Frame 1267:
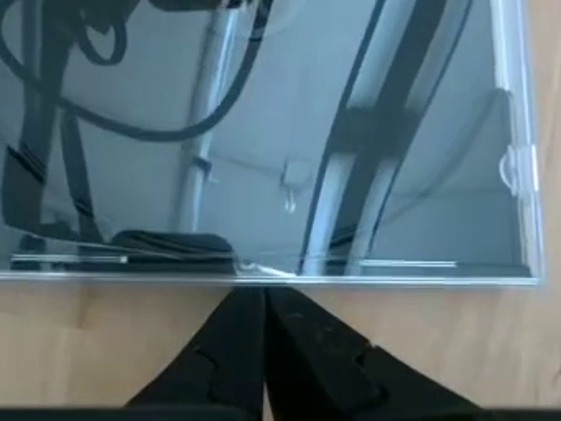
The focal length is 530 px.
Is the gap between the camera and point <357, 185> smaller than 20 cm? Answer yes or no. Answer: Yes
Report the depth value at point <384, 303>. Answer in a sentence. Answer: The scene depth at point <384, 303> is 12.5 cm.
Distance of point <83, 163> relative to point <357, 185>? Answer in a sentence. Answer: In the real scene, point <357, 185> and point <83, 163> are separated by 6.2 cm, point to point.
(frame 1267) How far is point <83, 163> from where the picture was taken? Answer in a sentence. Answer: The distance between the camera and point <83, 163> comes out to 11.3 cm.
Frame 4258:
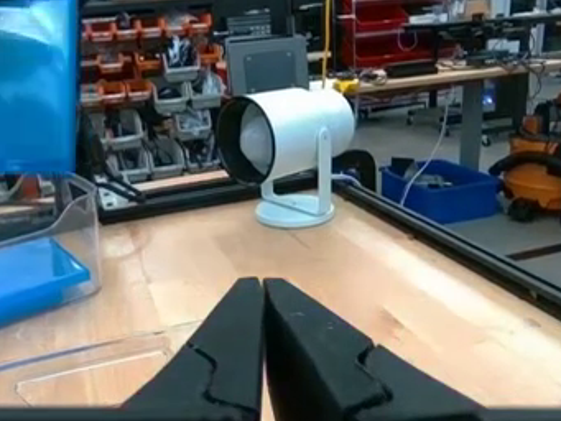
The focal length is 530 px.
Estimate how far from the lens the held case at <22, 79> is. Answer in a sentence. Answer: The camera sees the held case at <22, 79> at a depth of 50.2 cm.
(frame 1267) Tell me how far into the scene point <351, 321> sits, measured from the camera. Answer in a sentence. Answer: Point <351, 321> lies at roughly 12.2 cm from the camera.
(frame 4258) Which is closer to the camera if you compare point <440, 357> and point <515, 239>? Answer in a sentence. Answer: Of point <440, 357> and point <515, 239>, nearest the camera position is point <440, 357>.
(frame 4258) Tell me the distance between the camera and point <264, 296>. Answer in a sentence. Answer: Point <264, 296> is at a depth of 9.6 cm.
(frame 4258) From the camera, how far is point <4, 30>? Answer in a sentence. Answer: Point <4, 30> sits 49.8 cm from the camera.
